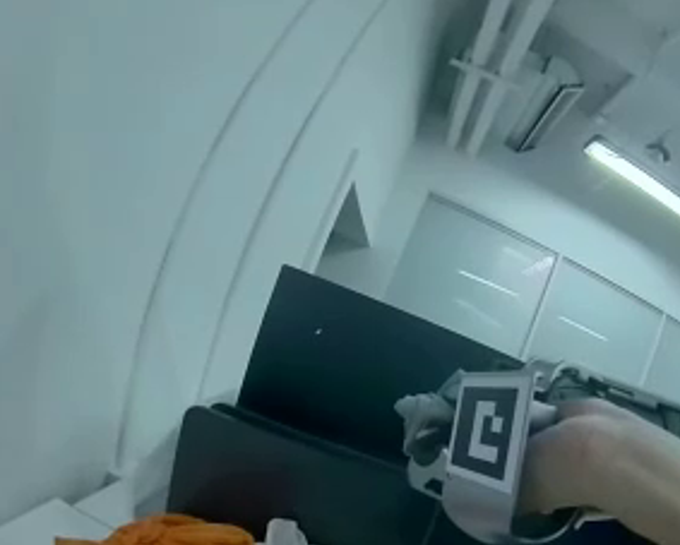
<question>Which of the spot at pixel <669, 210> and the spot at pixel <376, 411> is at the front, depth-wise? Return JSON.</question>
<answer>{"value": "spot at pixel <376, 411>"}</answer>
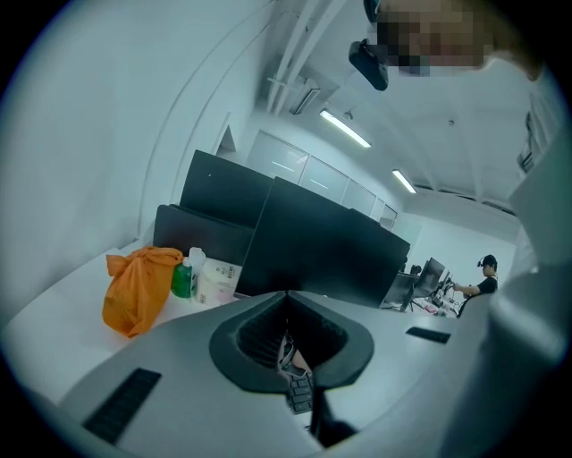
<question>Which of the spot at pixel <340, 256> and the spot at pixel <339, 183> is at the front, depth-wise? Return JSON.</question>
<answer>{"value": "spot at pixel <340, 256>"}</answer>
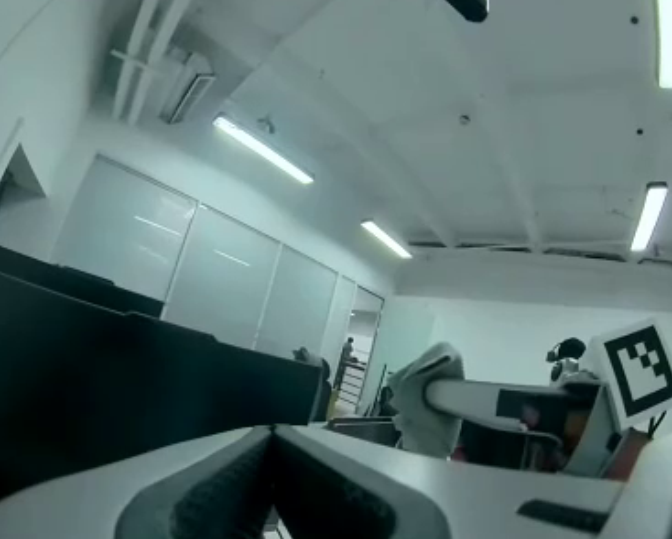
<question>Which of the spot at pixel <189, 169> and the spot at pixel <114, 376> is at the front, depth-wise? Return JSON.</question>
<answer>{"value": "spot at pixel <114, 376>"}</answer>
